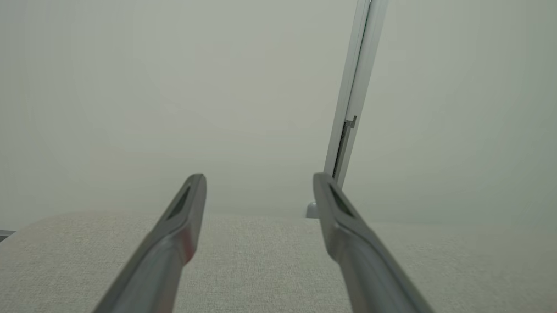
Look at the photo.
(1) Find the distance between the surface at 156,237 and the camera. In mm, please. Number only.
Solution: 72
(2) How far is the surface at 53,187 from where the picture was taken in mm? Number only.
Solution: 692
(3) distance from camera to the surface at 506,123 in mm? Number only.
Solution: 778
